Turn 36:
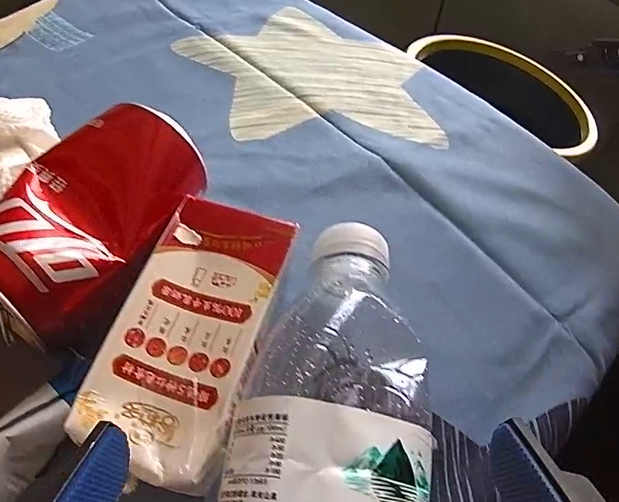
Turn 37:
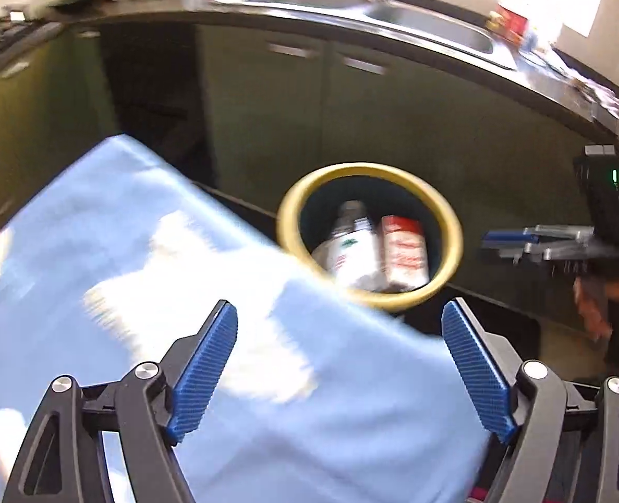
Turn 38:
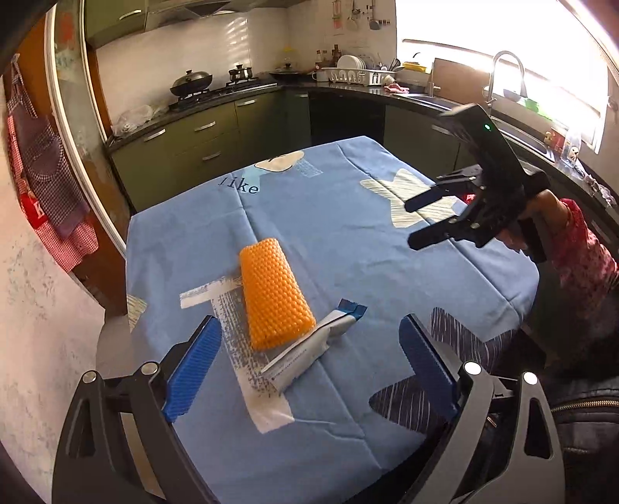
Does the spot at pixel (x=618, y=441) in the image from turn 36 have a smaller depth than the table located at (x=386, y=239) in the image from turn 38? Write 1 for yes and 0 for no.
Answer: 0
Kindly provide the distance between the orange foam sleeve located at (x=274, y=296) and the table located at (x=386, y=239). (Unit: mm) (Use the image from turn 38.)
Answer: Approximately 191 millimeters.
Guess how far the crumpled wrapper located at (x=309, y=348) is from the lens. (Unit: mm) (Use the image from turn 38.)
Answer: Approximately 216 millimeters.
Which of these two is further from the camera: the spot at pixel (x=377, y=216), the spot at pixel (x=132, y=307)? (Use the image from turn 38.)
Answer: The spot at pixel (x=377, y=216).
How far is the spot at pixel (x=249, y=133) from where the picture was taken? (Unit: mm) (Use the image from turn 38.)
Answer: Approximately 1486 millimeters.
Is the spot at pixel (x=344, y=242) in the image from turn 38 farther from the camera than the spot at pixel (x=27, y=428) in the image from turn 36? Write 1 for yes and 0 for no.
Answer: 1
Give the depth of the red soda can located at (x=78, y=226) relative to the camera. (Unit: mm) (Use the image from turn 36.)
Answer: Approximately 173 millimeters.
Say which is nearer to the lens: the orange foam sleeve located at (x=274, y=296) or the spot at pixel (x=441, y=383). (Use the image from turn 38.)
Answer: The spot at pixel (x=441, y=383).
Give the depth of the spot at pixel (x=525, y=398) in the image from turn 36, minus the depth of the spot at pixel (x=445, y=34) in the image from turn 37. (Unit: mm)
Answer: -551 millimeters.
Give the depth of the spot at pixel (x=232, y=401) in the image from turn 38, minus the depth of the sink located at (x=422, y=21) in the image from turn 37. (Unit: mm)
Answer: -552 millimeters.
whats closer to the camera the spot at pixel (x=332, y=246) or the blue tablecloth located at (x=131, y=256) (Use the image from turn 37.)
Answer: The blue tablecloth located at (x=131, y=256).
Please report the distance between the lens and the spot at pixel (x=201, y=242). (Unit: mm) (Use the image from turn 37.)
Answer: Approximately 320 millimeters.
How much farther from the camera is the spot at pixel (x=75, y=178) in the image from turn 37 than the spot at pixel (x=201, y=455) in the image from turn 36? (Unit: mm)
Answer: 195 millimeters.
